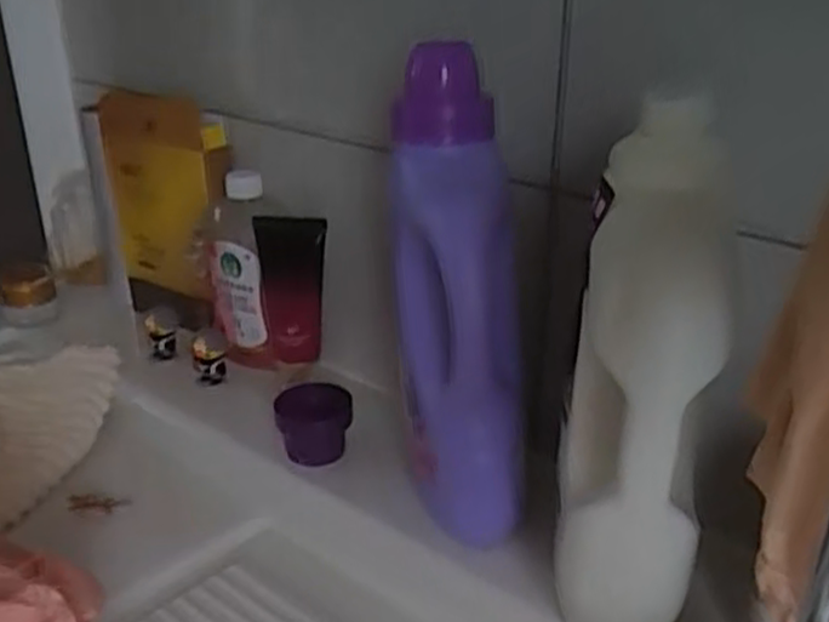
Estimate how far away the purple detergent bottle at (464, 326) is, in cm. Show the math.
Edges: (438, 42), (474, 543)
Physical span ≈ 30.8 cm
Apparent span = √((474 - 438)² + (543 - 42)²) = 502 px
Focal length ≈ 890 px
Depth = focal length × physical span / apparent span = 890 × 30.8 / 502 = 54.6 cm
